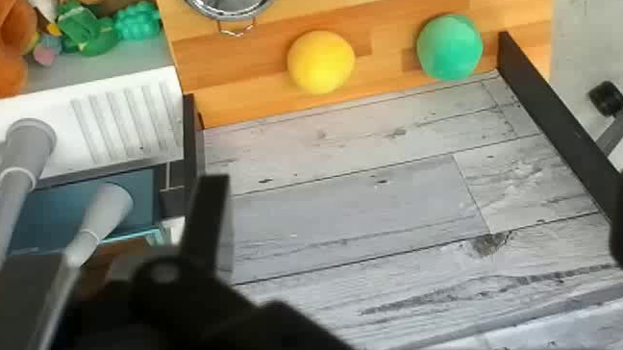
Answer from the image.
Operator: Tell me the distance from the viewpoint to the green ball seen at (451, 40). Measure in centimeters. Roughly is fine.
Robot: 69 centimeters, roughly.
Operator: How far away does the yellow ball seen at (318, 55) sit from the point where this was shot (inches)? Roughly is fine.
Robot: 28 inches or so.
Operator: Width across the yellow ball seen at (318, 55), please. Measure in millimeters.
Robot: I'd put it at 67 millimeters.
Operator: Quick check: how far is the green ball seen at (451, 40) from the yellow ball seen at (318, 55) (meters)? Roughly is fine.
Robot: Best guess: 0.13 meters.
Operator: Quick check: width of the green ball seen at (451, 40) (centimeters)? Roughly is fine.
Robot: I'd put it at 6 centimeters.
